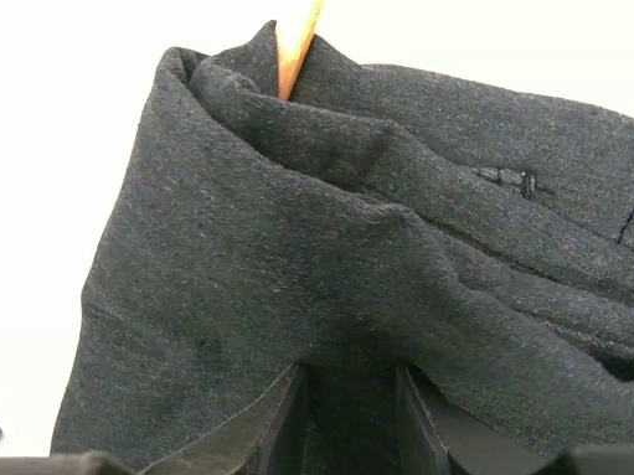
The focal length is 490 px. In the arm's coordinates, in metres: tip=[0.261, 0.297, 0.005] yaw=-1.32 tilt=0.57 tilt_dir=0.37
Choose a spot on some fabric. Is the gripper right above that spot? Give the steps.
Fabric: at (480, 235)
Where the gripper would land: (349, 377)
Offset right in the picture ≈ 0.040 m
Offset up in the picture ≈ 0.040 m
Picture right, in the arm's axes = (cos(yaw), sin(yaw)) = (cos(-1.32), sin(-1.32)) = (0.248, -0.969)
Picture up, in the arm's axes = (-sin(yaw), cos(yaw)) = (0.969, 0.248)
Move = offset right · picture right + offset up · picture up = 0.040 · (0.248, -0.969) + 0.040 · (0.969, 0.248) = (0.049, -0.029) m
Goal = tip + move = (0.261, 0.297) + (0.049, -0.029) = (0.310, 0.268) m
Distance to move = √(0.049² + (-0.029)²) = 0.057 m
Lined up (within 0.02 m)? 0.057 ≥ 0.02, so no
